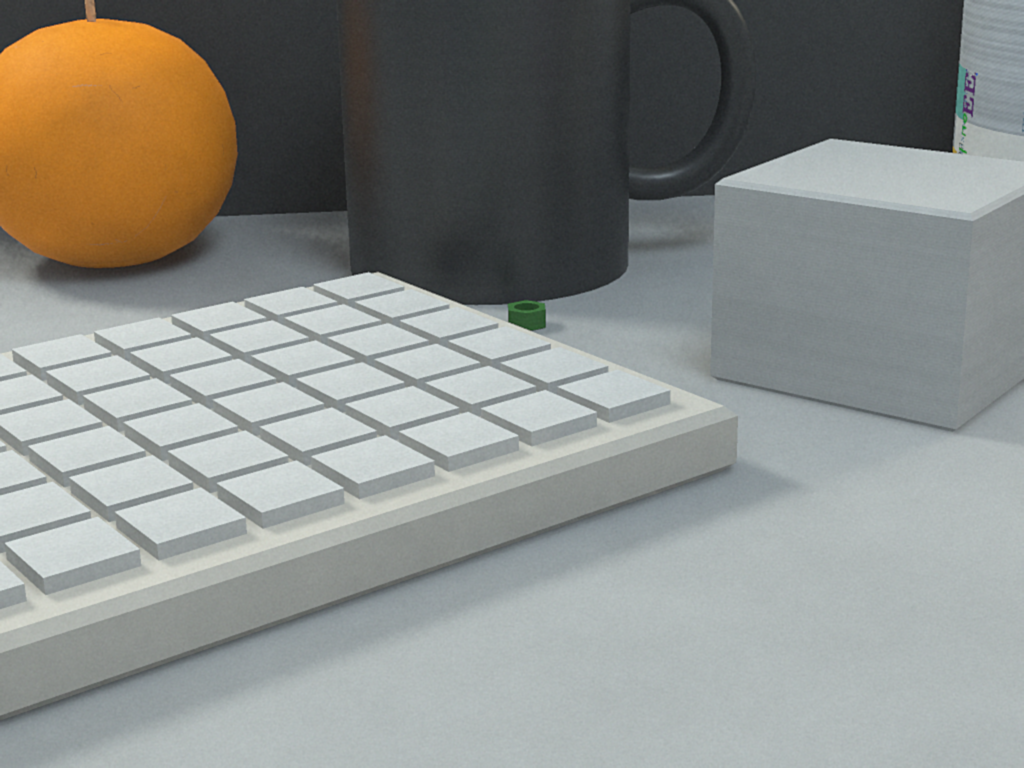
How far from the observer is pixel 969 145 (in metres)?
0.48

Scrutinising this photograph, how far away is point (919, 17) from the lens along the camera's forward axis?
1.764ft

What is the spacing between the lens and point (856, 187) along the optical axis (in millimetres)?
353

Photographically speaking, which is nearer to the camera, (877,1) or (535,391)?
(535,391)

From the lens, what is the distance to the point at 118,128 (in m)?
0.44

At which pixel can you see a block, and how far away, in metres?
(872, 280), 0.346 metres

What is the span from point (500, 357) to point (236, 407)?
0.06 meters

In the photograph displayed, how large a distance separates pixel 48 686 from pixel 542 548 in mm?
92

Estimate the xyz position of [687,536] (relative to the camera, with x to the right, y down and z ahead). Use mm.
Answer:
(32, 28, 300)

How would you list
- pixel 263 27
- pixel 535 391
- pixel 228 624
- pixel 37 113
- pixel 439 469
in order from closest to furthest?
pixel 228 624 < pixel 439 469 < pixel 535 391 < pixel 37 113 < pixel 263 27

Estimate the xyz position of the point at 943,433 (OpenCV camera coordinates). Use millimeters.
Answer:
(91, 10, 345)

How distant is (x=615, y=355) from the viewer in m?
0.40

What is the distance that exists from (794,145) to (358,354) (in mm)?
247

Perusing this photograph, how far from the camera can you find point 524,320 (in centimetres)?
41.4

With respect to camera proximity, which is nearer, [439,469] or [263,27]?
[439,469]

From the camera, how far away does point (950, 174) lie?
36.3 cm

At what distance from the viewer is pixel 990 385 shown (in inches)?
14.00

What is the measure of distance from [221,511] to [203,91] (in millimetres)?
216
